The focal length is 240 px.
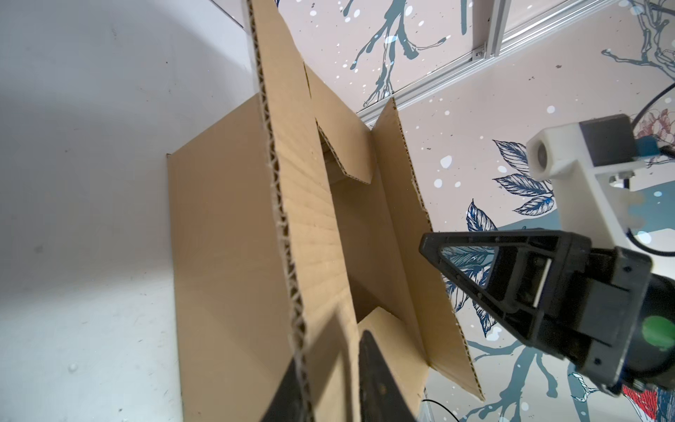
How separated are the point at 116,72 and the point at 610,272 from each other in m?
0.374

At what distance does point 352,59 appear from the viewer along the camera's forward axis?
57.8 cm

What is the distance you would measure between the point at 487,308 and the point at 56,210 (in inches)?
11.20

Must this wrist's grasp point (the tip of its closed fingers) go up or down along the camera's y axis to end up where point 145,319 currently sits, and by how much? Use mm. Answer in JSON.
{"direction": "down", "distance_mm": 29}

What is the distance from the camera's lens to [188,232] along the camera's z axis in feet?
0.639

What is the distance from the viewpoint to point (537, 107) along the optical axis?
0.587 m

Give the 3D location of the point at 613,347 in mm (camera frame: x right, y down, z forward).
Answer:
(139, 67, 119)

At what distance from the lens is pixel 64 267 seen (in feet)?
0.493

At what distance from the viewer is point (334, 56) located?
55.5cm

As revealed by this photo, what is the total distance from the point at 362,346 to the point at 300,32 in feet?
1.795

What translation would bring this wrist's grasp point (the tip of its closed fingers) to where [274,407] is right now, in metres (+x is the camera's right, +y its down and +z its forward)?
(-0.015, -0.003, -0.034)

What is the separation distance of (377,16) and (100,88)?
19.31 inches

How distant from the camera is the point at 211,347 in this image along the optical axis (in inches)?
6.71

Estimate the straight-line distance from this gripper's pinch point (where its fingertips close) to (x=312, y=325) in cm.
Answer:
2.6

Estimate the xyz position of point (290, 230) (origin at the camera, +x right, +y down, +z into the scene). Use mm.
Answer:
(-15, 8, 79)

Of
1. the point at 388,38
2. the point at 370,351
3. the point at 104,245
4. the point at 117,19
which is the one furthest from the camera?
the point at 388,38

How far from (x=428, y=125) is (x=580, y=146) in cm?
60.5

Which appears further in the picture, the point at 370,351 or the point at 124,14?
the point at 124,14

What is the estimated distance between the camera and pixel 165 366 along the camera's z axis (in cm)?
18.1

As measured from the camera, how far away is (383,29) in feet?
1.707

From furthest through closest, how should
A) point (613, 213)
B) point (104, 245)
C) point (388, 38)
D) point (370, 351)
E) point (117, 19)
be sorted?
point (388, 38) > point (117, 19) > point (104, 245) > point (613, 213) > point (370, 351)

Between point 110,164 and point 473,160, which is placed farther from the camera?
point 473,160

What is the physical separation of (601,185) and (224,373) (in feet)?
0.874

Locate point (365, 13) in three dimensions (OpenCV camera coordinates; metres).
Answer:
(0.059, -0.361, 0.476)

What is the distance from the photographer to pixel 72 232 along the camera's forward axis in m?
0.158

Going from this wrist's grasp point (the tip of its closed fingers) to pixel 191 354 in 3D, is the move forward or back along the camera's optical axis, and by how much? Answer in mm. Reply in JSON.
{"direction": "forward", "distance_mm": 87}
